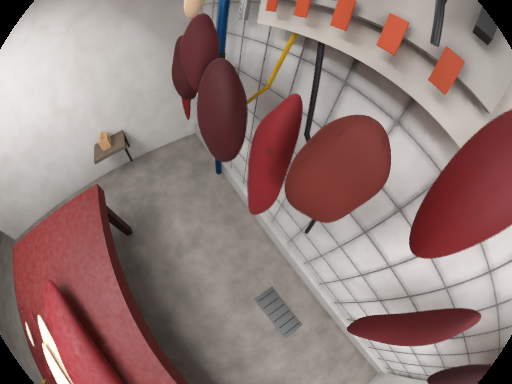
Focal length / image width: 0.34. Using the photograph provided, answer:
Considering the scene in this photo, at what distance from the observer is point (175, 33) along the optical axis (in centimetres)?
133.8

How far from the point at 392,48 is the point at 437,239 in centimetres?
46.8

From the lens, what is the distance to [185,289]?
1.60 metres

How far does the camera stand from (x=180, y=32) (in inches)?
53.62

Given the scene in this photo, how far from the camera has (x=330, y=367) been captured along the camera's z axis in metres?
1.22

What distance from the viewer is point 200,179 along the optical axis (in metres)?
2.37

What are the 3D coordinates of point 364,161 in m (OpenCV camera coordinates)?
(0.192, -0.054, 0.269)

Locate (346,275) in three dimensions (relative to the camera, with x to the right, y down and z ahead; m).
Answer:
(0.760, 0.701, 1.234)

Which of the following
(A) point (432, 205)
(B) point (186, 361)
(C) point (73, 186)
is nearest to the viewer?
(A) point (432, 205)

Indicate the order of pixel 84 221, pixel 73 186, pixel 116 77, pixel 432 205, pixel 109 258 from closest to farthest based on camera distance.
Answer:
pixel 432 205
pixel 109 258
pixel 84 221
pixel 116 77
pixel 73 186

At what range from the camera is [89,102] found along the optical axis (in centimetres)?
126.2

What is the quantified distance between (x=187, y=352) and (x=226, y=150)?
2.01 m

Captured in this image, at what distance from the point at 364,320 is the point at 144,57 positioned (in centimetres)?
294.5

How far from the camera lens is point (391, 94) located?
0.49 metres

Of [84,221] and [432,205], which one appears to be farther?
[84,221]

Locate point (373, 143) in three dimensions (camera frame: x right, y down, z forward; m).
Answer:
(0.199, -0.082, 0.246)

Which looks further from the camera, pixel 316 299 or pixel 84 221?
pixel 316 299

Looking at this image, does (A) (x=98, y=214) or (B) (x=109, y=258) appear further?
(A) (x=98, y=214)

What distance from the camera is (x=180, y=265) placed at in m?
1.73

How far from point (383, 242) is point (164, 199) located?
7.761 ft

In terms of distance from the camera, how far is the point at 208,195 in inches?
88.98

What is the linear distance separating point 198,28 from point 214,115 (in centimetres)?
43.6

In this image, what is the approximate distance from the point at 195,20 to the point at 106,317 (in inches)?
69.79
